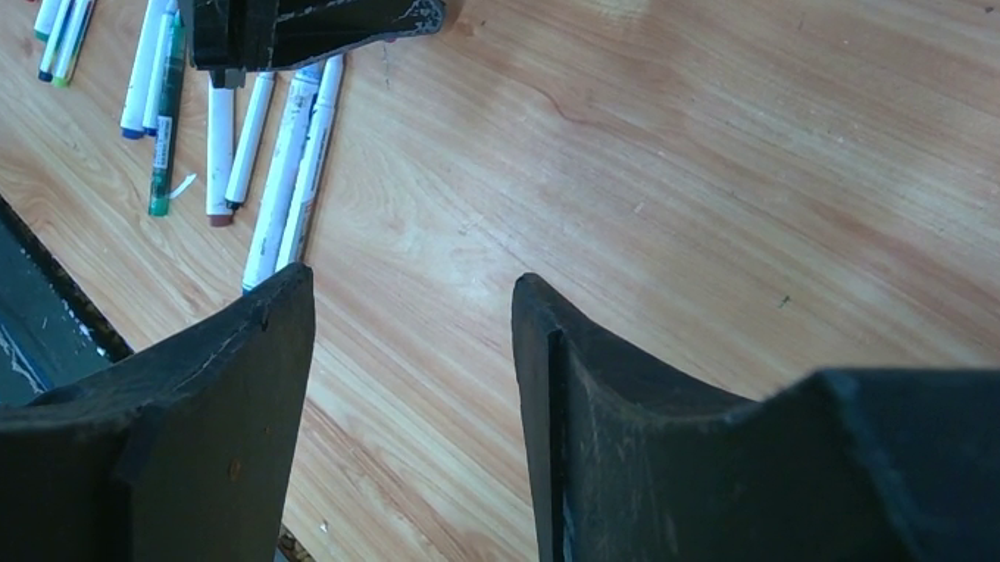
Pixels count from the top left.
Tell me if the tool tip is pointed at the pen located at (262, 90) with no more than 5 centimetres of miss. nope
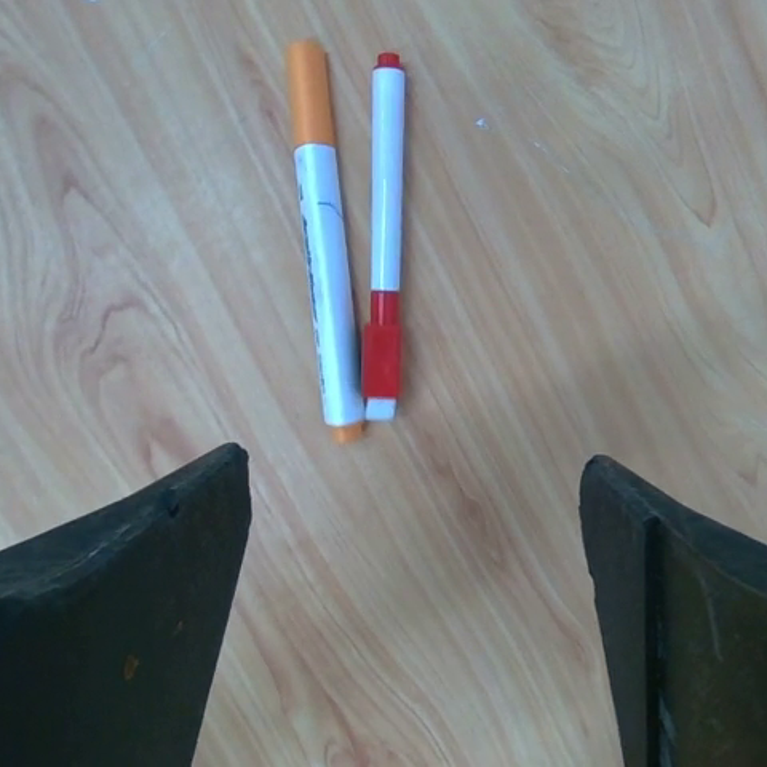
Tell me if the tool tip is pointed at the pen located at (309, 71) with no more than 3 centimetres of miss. nope
